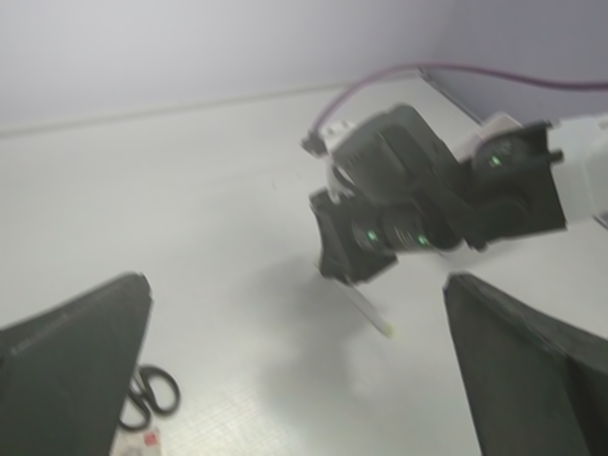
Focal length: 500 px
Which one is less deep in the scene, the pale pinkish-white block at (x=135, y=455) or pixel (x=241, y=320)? pale pinkish-white block at (x=135, y=455)
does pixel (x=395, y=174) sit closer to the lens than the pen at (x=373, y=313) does yes
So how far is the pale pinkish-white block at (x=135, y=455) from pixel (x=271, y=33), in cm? 64.3
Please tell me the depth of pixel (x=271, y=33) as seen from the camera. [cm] 80.2
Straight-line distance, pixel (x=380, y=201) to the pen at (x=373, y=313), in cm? 18.7
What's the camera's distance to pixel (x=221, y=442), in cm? 42.2
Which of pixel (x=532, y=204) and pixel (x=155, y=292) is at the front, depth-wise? pixel (x=532, y=204)
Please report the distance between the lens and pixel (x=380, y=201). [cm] 40.5
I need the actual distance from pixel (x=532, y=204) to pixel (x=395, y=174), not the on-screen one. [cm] 10.1
